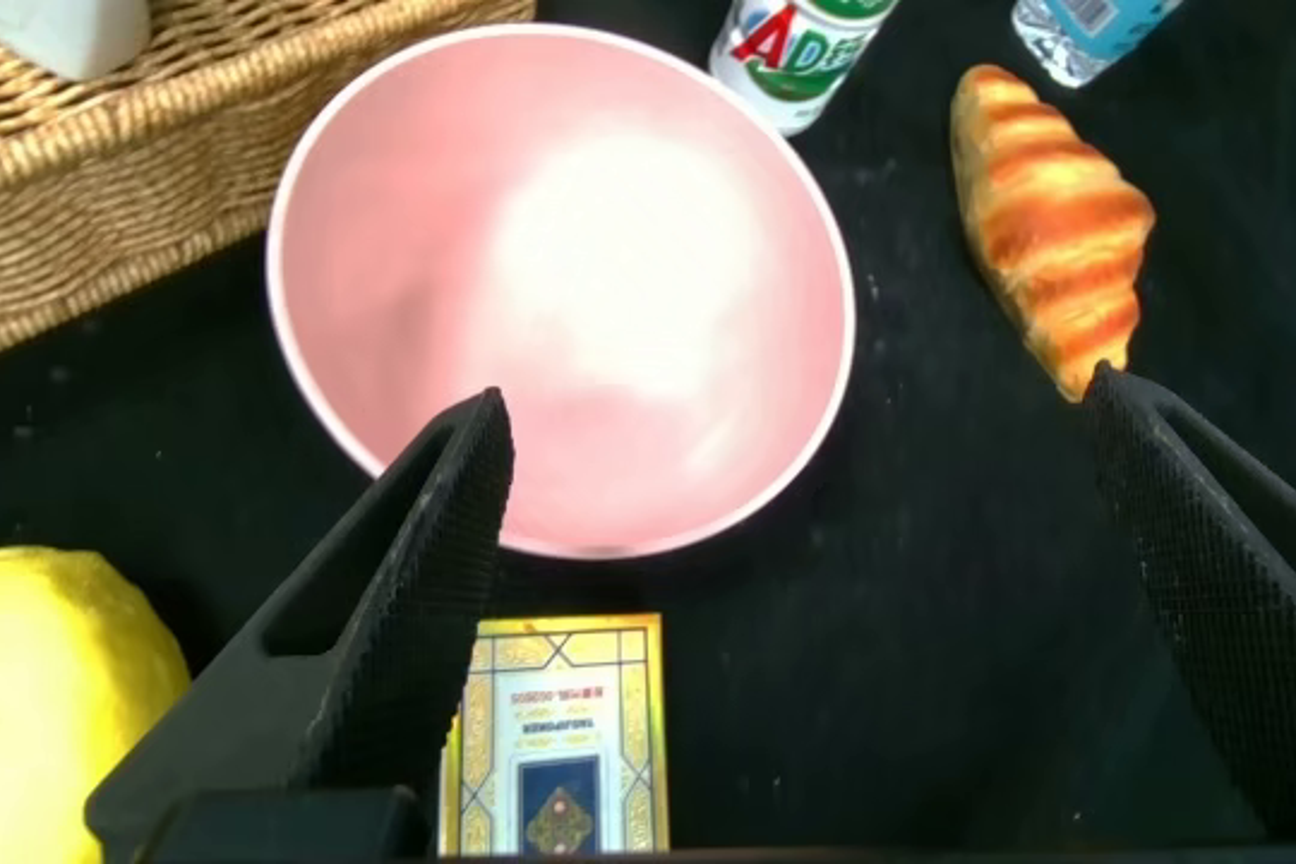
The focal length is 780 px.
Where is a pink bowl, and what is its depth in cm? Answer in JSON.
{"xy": [553, 231], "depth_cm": 25.7}
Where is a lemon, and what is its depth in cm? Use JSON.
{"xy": [85, 673], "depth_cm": 15.5}
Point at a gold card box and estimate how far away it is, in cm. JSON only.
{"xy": [553, 781], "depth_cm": 20.9}
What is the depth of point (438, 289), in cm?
23.9
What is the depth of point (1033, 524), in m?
0.308
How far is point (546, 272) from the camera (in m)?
0.258
